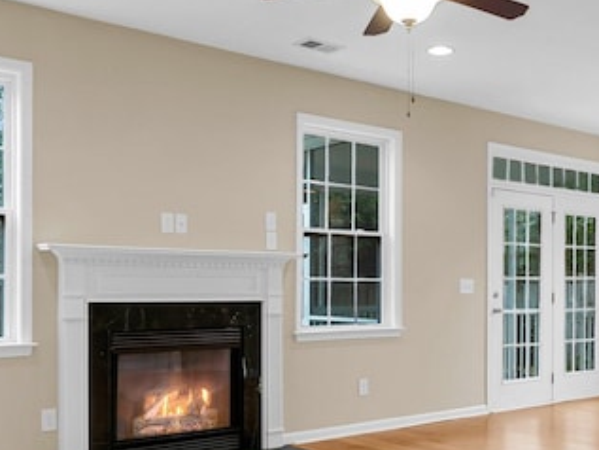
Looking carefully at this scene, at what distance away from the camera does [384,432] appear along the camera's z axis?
5985mm

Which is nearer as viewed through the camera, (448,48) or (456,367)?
(448,48)

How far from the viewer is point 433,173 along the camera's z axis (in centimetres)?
657

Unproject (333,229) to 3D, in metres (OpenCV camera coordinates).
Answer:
(0.26, 0.04, 6.01)

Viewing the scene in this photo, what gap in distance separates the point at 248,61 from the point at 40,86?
143 cm

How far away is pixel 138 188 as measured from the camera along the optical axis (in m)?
5.05

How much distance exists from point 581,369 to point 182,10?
5.33 metres

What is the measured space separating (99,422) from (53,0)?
94.8 inches

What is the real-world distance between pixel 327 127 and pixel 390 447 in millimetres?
2377

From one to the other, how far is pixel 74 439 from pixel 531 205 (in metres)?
4.60

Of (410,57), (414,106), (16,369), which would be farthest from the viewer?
(414,106)

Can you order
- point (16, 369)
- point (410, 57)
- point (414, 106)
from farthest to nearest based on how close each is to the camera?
1. point (414, 106)
2. point (410, 57)
3. point (16, 369)

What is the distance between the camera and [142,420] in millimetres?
4961

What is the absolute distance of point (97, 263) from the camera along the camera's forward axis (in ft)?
15.6

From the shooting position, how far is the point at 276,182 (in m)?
5.65

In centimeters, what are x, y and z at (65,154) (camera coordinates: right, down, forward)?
(-135, -40, 481)

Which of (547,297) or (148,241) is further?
(547,297)

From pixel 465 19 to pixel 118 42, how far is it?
83.0 inches

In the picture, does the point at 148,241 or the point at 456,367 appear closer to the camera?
the point at 148,241

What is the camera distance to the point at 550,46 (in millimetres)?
5143

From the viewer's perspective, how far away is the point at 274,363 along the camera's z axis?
17.8 feet

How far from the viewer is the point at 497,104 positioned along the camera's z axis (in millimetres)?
6811

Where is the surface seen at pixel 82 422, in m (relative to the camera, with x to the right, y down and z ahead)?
(-1.25, 1.14, 4.68)
